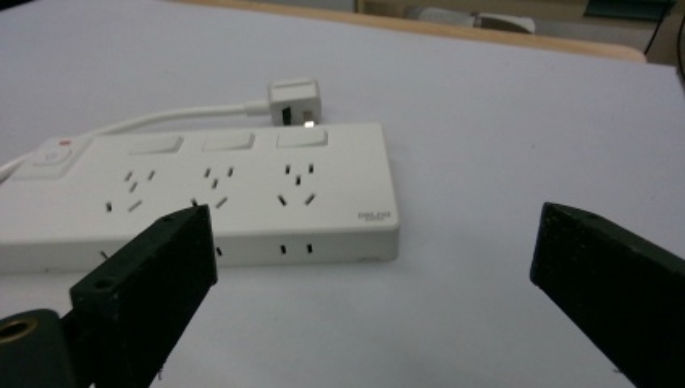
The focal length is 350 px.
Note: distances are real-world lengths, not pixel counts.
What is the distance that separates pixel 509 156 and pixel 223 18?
0.40 m

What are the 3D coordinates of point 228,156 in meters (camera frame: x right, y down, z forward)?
(-0.065, -0.021, 0.200)

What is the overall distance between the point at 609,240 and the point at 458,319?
9.3cm

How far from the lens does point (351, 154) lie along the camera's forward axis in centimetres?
19.8

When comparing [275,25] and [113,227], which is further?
[275,25]

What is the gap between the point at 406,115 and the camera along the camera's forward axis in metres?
0.27

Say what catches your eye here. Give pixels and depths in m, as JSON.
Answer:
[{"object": "strip", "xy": [217, 194], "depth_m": 0.179}, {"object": "white plug", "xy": [293, 101], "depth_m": 0.235}, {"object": "red-marked main switch", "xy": [55, 152], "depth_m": 0.206}]

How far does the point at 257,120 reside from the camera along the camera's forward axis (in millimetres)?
271

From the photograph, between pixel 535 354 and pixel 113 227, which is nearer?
pixel 535 354

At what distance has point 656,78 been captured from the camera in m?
0.30

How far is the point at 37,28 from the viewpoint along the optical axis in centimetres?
45.0

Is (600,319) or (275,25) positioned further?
(275,25)

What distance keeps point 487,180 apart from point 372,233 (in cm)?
9.4

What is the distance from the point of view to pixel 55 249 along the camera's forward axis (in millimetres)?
167

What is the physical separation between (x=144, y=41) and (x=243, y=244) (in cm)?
35.6

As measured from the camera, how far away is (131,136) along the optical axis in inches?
8.57

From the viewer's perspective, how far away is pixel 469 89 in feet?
0.96

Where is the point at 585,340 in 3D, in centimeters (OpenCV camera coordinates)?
(10.1, 6.1, 14.5)
